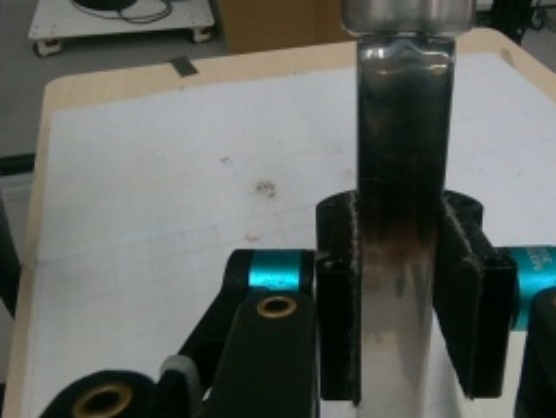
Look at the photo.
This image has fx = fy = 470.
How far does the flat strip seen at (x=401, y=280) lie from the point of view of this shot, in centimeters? 8.1 centimetres
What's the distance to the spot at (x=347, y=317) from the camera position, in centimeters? 7.9 centimetres
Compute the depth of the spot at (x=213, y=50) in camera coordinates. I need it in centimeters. 197.7 centimetres
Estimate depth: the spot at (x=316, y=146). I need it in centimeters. 43.5 centimetres
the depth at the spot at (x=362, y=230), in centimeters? 8.2 centimetres
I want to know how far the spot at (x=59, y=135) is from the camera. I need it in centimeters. 46.2 centimetres
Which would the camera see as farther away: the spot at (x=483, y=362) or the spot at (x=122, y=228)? the spot at (x=122, y=228)
